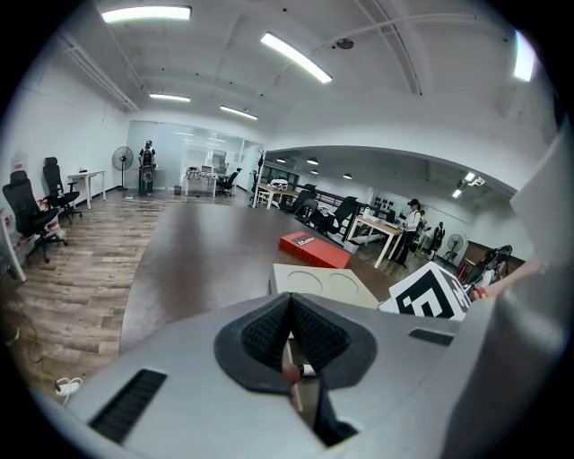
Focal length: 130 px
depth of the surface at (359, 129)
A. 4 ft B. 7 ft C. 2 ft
B
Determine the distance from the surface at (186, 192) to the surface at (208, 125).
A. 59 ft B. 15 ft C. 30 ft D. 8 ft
D
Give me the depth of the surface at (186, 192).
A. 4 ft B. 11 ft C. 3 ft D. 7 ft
B
